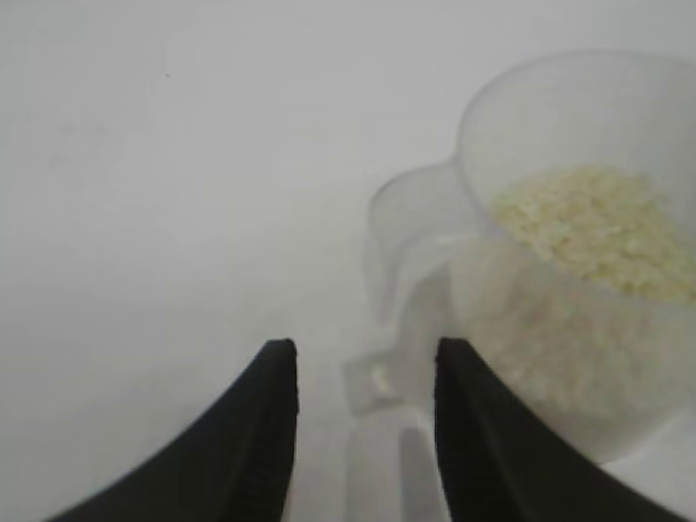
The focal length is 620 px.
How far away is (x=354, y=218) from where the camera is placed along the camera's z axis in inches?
8.38

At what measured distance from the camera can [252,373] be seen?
105 millimetres

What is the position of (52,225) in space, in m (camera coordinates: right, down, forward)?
(-0.099, -0.012, 0.215)

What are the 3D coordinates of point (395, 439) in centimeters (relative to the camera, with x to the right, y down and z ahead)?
(1.2, 4.6, 16.2)

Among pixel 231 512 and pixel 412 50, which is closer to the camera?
pixel 231 512

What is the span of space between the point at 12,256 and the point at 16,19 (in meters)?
0.16

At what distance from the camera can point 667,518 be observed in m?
0.07

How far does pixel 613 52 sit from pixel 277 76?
0.15 m

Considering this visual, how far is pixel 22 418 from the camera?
16.9 centimetres

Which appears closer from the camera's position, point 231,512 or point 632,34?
point 231,512

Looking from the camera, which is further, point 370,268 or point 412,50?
point 412,50

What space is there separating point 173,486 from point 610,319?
0.10 metres

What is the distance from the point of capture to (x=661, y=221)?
0.15m

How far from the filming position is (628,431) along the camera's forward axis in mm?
154

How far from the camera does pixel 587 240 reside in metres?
0.15

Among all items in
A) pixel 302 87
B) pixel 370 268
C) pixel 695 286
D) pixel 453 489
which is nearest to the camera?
pixel 453 489

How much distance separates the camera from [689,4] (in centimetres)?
29.5

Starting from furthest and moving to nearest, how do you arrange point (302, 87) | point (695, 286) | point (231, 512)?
1. point (302, 87)
2. point (695, 286)
3. point (231, 512)

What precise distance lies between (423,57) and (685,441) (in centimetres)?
18.7

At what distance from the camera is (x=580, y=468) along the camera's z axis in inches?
3.13

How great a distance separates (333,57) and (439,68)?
0.05 m

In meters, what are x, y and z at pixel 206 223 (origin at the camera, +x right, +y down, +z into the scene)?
(-0.048, -0.013, 0.214)

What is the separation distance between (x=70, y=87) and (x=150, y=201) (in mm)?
84
